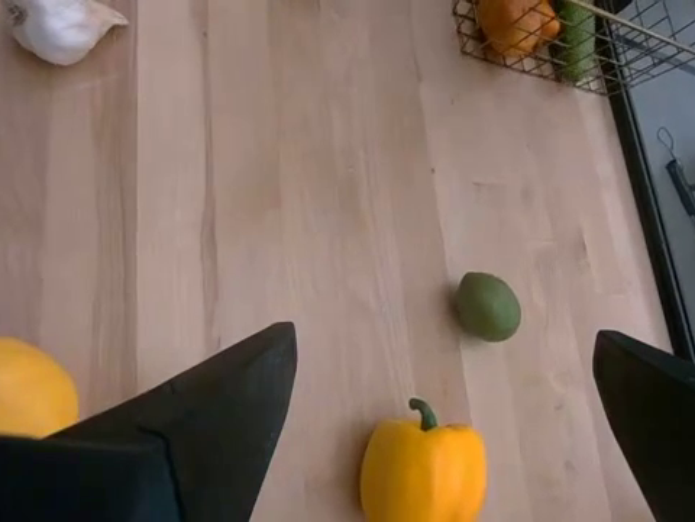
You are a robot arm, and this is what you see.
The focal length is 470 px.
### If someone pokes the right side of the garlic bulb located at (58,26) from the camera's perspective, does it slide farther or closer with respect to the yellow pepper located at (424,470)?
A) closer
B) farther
B

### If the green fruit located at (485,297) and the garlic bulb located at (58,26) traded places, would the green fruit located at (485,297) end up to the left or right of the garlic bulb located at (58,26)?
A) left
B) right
A

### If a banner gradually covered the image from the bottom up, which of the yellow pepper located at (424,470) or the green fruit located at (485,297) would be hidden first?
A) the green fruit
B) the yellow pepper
B

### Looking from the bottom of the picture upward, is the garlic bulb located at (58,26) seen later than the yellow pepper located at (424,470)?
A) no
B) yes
B

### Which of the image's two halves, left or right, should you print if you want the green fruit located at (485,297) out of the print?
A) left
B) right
A

